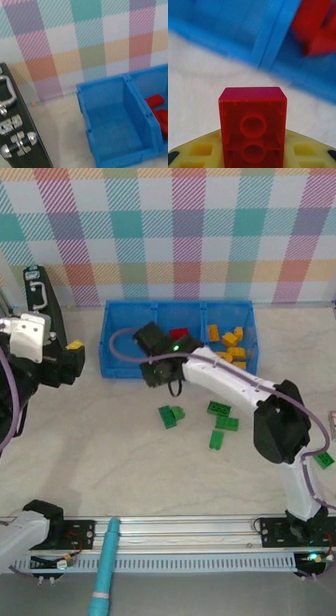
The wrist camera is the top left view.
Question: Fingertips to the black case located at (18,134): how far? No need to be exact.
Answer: approximately 11 inches

